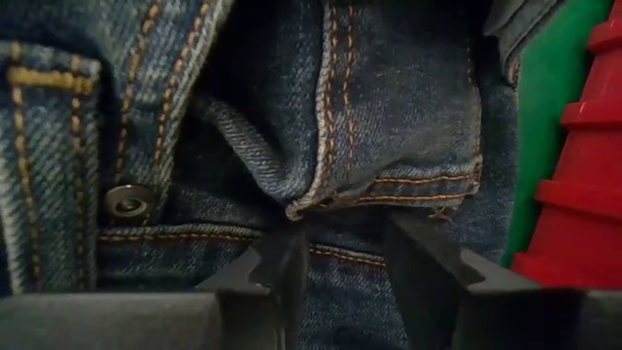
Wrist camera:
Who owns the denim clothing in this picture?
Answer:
The photo doesn't show who owns it, so I can't tell.
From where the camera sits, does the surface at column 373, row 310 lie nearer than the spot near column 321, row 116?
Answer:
no
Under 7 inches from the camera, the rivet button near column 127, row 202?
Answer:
yes
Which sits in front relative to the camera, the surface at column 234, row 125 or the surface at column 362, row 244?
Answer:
The surface at column 234, row 125 is closest.
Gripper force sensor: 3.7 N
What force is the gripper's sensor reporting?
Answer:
The gripper force sensor reads 3.7 N.
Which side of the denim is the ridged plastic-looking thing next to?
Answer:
The right side
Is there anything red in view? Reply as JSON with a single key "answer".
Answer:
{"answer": "yes"}
